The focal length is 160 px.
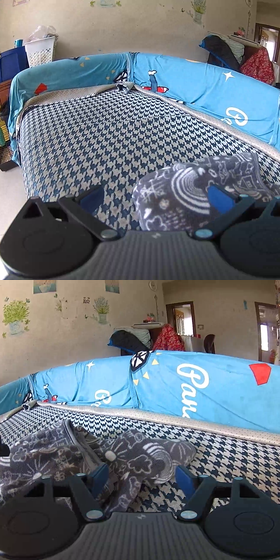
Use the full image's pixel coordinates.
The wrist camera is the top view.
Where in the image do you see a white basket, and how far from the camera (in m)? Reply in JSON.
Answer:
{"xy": [40, 50], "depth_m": 0.792}

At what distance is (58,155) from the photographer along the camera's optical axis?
32.5 cm

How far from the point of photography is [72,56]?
124.5 centimetres

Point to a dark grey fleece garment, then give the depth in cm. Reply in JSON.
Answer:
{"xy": [196, 194], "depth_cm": 16.4}

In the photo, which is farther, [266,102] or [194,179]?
[266,102]

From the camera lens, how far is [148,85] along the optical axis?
2.272 feet

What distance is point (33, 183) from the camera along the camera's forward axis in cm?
26.7

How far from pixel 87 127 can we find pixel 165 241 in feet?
1.344

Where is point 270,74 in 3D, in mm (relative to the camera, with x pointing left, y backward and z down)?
(-1346, -1171, -728)

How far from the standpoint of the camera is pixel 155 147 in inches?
14.16

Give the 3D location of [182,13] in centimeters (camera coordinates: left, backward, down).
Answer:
(-46.0, -146.6, -156.0)

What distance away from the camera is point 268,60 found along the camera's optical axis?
1.148m

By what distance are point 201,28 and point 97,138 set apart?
2203 millimetres

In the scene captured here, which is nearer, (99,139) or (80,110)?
(99,139)

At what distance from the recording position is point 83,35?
3.889 ft

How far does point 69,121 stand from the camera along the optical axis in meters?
0.447

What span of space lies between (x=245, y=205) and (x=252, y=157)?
0.544 ft

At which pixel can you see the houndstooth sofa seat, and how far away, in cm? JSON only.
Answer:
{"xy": [109, 140], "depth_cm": 38.4}

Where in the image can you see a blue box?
(8,64)

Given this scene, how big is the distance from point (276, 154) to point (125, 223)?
40.0 centimetres

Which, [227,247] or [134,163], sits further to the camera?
[134,163]
